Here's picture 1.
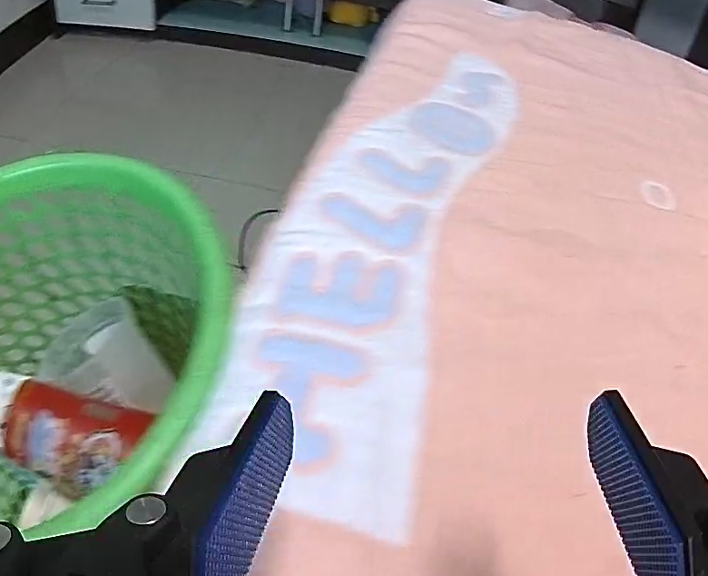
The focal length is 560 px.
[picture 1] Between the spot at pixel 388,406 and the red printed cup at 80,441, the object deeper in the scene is the red printed cup at 80,441.
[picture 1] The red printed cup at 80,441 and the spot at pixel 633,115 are 46.2 cm apart.
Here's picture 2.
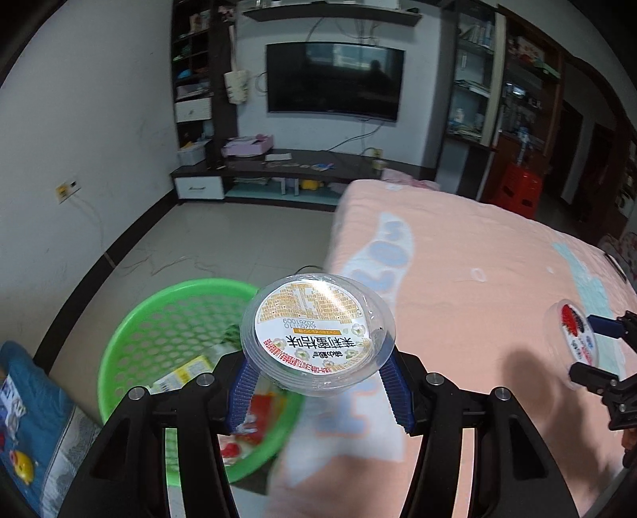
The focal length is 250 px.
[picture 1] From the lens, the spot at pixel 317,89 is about 157.7 cm away.
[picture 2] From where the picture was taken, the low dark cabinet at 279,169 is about 154.1 cm away.
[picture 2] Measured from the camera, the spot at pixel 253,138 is 179.8 cm away.
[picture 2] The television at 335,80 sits 144.0 cm from the camera.
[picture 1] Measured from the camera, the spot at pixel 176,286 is 35.4 cm away.
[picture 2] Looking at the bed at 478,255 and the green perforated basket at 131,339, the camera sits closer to the green perforated basket.
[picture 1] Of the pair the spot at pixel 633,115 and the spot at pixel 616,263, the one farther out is the spot at pixel 633,115.
